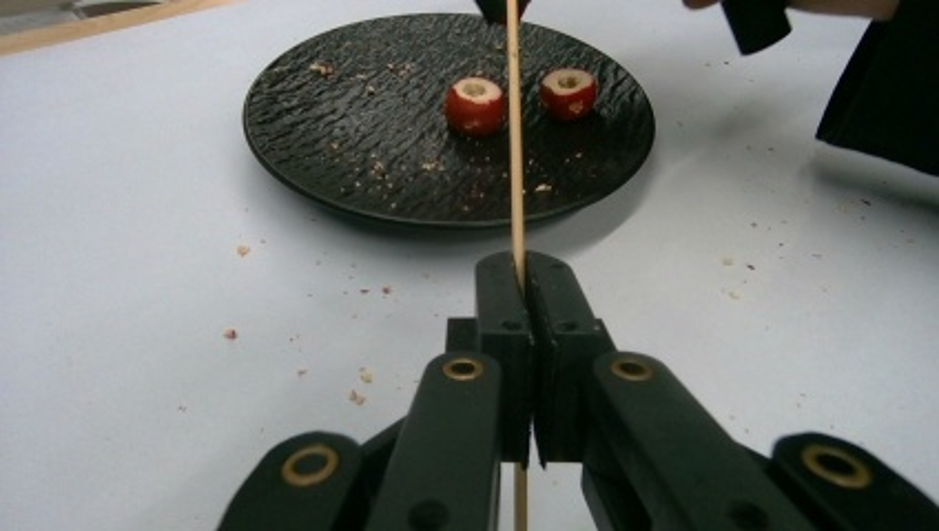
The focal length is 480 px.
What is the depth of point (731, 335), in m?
0.18
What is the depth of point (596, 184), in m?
0.21
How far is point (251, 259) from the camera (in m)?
0.20
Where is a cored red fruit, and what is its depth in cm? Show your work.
Location: (568, 91)
Edge pixels: (541, 95), (596, 95)
Span in pixels = 596 - 541 = 55 px
Physical span ~ 2.9 cm
Depth = focal length * physical span / span in pixels = 480 * 2.9 / 55 = 25.3 cm
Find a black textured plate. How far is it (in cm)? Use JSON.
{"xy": [351, 138], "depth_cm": 24.1}
